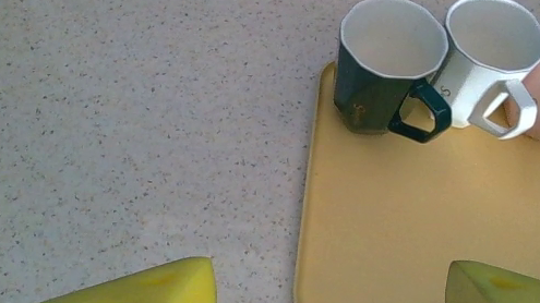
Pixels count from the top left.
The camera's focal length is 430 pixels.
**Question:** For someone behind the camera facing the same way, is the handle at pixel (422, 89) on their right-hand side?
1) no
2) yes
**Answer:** 2

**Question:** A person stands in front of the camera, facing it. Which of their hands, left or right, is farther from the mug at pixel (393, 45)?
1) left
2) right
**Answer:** 2

